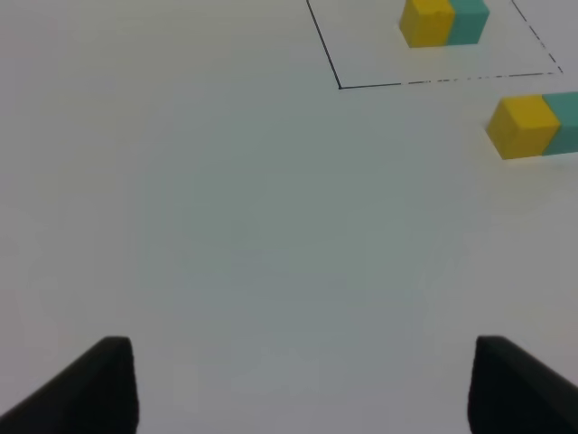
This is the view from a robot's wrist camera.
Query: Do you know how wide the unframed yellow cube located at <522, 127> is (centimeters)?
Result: 5.9 cm
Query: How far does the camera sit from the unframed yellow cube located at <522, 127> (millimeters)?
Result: 454 mm
